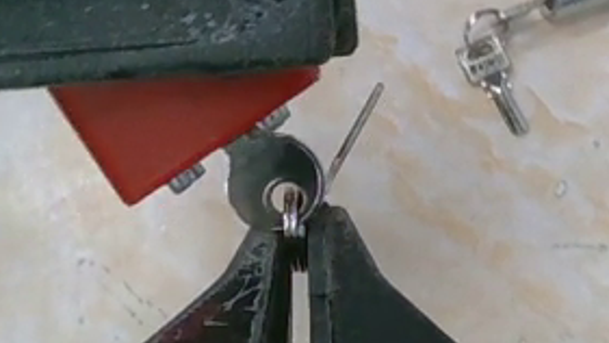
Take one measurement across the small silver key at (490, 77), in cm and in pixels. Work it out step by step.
Real size ≈ 4.0 cm
Opposite edges: (475, 38), (513, 133)
Size in pixels = √((513 − 475)² + (133 − 38)²) = 102 px
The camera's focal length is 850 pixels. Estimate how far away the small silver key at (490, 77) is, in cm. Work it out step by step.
Distance = focal length × real size / size in pixels = 850 × 4.0 / 102 = 33.3 cm
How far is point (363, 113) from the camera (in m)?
0.323
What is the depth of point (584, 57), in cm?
33.0
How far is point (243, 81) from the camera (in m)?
0.117
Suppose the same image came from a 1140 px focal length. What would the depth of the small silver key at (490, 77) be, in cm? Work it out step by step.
Distance = focal length × real size / size in pixels = 1140 × 4.0 / 102 = 44.7 cm
